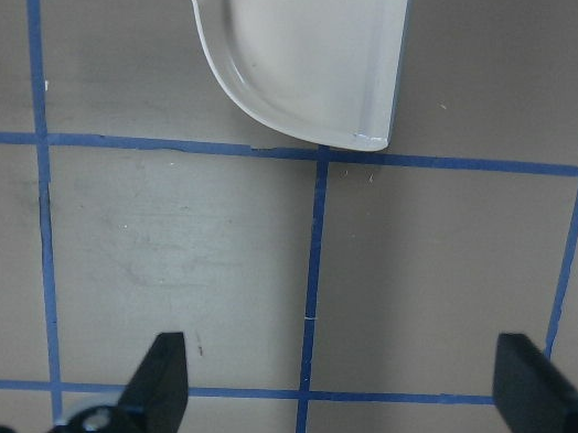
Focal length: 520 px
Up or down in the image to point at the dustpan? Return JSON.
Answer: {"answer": "up"}
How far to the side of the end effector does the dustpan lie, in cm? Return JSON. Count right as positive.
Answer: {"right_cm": -1.9}
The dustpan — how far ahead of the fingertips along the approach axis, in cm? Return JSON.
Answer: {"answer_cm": 29.2}
